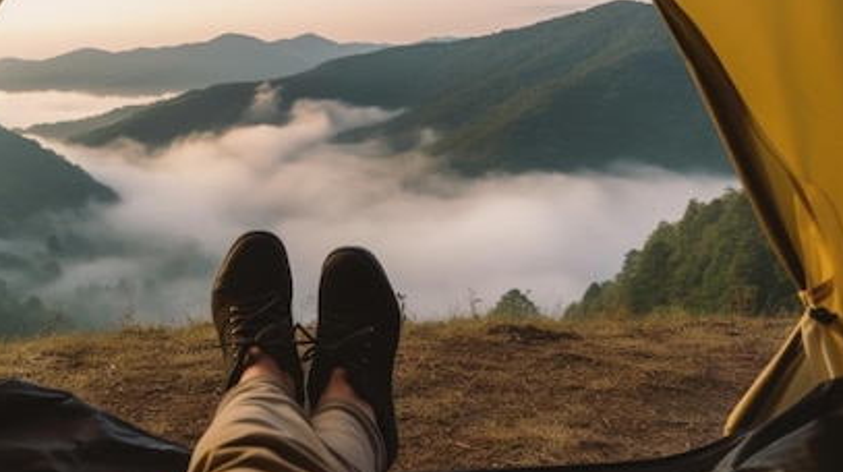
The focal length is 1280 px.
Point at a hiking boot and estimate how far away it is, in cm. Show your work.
Location: (357, 334)
Edges: (346, 249), (388, 466)
Apparent span = √((388 − 346)² + (466 − 249)²) = 221 px
True span ≈ 26.0 cm
Depth = focal length × true span ÷ apparent span = 1280 × 26.0 ÷ 221 = 150.6 cm
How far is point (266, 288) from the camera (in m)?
1.530
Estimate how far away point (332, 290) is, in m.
1.529
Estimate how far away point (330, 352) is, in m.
1.448
